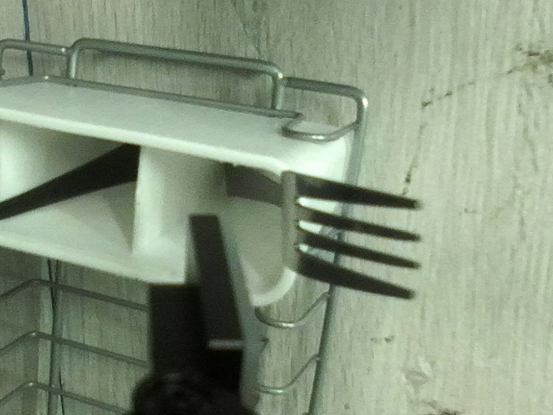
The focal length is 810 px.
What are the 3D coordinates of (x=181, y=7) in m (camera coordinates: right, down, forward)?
(-0.039, -0.082, 0.333)

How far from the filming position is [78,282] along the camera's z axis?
1.226 ft

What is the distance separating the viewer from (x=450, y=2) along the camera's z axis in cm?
30.8

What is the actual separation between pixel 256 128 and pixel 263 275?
0.062 meters

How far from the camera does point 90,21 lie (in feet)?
1.129

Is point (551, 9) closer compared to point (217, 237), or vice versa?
point (217, 237)

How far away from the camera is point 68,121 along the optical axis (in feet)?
0.764

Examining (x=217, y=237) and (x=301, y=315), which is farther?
(x=301, y=315)

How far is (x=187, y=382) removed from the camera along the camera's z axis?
0.350ft

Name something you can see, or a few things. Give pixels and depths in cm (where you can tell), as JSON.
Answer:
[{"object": "fork", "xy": [292, 224]}, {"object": "white holder", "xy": [137, 121], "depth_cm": 25.4}]

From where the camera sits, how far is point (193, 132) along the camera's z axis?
0.245m

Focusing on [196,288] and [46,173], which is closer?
[196,288]

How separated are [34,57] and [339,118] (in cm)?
14.0

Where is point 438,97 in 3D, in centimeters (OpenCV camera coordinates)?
(5.8, -4.0, 31.6)

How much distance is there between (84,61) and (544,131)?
18.6cm

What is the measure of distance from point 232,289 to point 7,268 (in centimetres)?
29.1

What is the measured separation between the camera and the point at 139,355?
0.374 metres

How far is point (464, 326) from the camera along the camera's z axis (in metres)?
0.331
